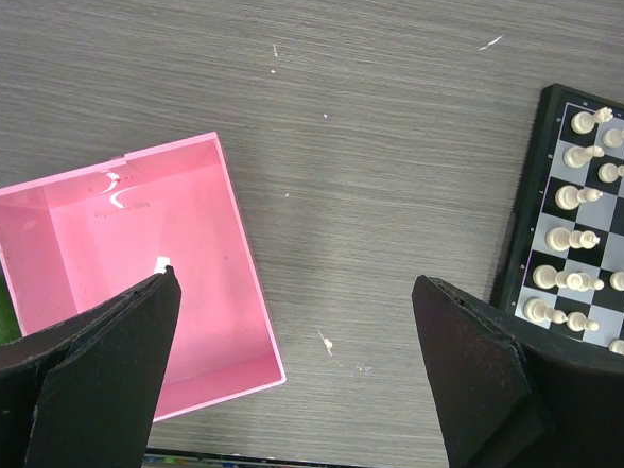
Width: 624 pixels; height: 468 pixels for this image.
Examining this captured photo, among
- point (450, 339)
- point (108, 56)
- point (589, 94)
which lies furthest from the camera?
point (589, 94)

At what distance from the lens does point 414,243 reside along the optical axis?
1.151 feet

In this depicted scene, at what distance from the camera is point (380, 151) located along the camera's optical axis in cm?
34.9

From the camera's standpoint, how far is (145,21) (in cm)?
33.1

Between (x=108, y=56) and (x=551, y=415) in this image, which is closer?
(x=551, y=415)

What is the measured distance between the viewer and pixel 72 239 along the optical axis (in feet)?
1.058

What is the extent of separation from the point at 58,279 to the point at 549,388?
0.331 meters

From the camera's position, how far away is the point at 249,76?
1.112 ft

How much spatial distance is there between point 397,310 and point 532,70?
0.785ft

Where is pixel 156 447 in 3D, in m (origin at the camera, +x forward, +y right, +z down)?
(0.330, -0.125, 0.171)

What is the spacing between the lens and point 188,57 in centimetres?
33.4

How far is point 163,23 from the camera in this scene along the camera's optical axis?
0.332 m

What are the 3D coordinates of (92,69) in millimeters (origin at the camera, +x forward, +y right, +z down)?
(326, -174, -131)

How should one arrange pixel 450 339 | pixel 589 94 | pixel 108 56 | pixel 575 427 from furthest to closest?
pixel 589 94 > pixel 108 56 > pixel 450 339 > pixel 575 427

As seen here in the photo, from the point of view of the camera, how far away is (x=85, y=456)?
84 millimetres

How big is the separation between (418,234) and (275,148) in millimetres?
139

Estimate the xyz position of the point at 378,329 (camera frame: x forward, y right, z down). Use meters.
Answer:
(0.348, 0.055, 0.080)

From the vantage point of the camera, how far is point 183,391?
0.990ft

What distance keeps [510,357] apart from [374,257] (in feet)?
0.872

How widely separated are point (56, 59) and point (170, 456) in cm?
33.1

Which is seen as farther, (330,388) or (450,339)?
(330,388)

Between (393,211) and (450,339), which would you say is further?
(393,211)
